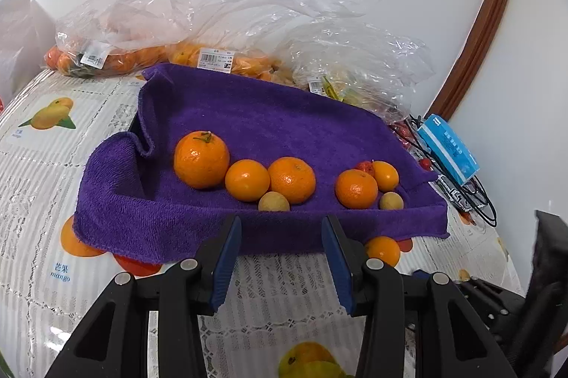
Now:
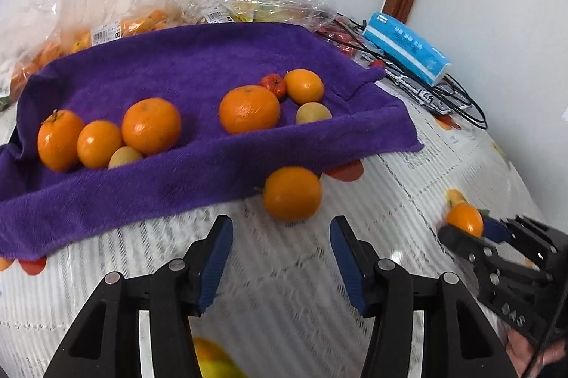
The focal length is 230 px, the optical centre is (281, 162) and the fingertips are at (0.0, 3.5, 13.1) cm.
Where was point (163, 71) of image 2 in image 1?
[273, 124]
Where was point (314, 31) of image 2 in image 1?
[388, 124]
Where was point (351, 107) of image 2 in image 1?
[410, 198]
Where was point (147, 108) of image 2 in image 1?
[298, 166]
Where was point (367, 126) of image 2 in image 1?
[424, 217]
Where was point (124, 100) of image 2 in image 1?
[245, 140]
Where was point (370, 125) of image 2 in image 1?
[426, 217]
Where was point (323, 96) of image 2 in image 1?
[395, 187]
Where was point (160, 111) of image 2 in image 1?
[308, 173]
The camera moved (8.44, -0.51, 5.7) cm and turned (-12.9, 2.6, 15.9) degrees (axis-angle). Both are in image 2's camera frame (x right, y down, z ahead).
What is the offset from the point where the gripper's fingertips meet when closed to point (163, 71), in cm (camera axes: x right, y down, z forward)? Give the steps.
Match in image 1: (273, 124)
Lens distortion: too large to triangulate
Estimated depth ~ 20.8 cm
Right of the camera ~ -12.6 cm
Down from the camera ~ -9.7 cm
Offset = (right, down, depth) - fingertips = (-12.6, -9.7, 20.8) - (0.0, 3.5, 13.1) = (-12.6, -13.2, 7.7) cm
Between the fingers? no
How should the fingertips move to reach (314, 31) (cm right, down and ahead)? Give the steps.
Match in image 1: (388, 124)
Lens distortion: too large to triangulate
Estimated depth ~ 28.1 cm
Right of the camera ~ 4.7 cm
Down from the camera ~ -18.4 cm
Offset = (right, down, depth) - fingertips = (4.7, -18.4, 28.1) - (0.0, 3.5, 13.1) = (4.7, -21.9, 15.0) cm
Between the fingers? no
